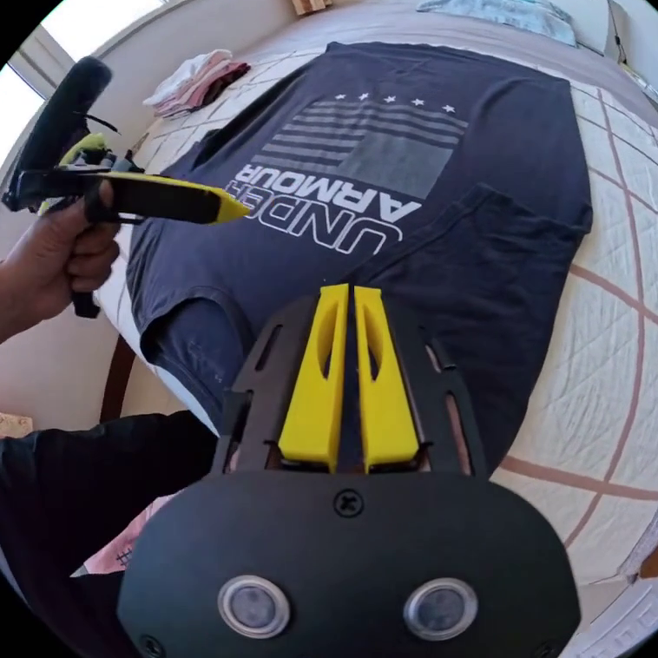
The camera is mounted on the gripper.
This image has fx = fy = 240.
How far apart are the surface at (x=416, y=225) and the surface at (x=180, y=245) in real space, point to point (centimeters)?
roughly 29.7 centimeters
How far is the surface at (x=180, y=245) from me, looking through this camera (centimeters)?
Somewhere near 28.8 centimeters.
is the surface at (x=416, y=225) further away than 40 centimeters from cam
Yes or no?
No
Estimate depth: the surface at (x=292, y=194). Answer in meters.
Roughly 0.240 meters.
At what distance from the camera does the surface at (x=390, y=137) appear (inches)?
Its depth is about 8.7 inches.
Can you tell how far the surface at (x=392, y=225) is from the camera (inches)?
7.6 inches or so.
